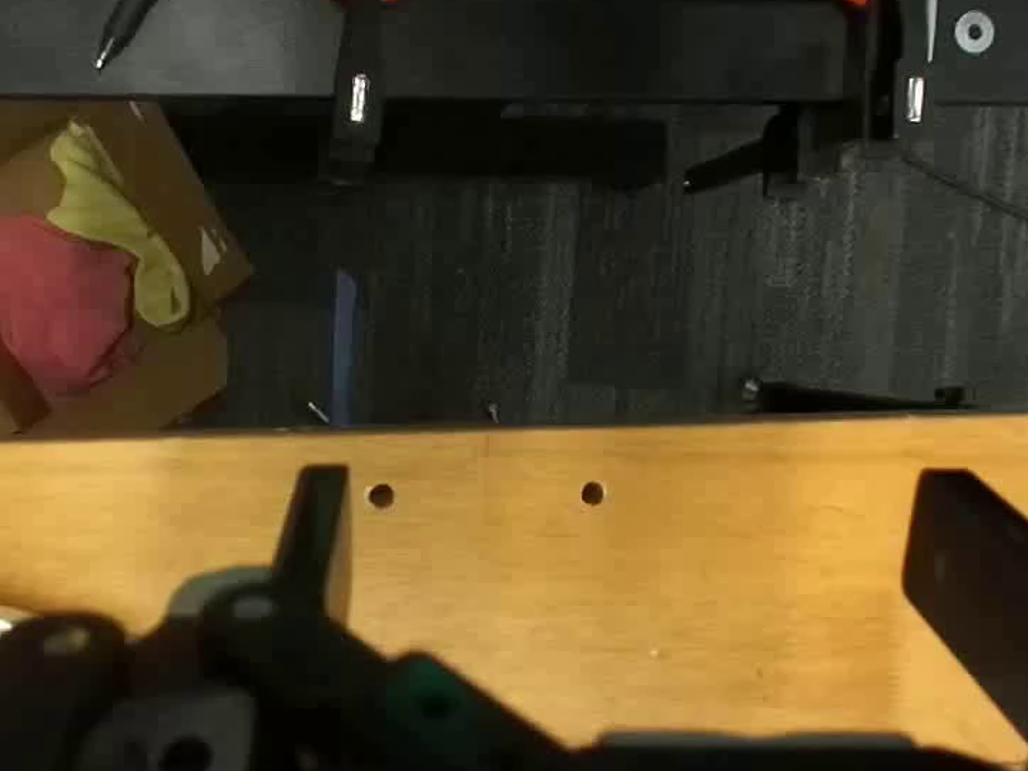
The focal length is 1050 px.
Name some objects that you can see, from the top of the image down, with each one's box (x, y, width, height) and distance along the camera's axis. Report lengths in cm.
metal washer: [954, 10, 41, 46]; 47.8 cm
yellow cloth: [47, 121, 144, 207]; 113.9 cm

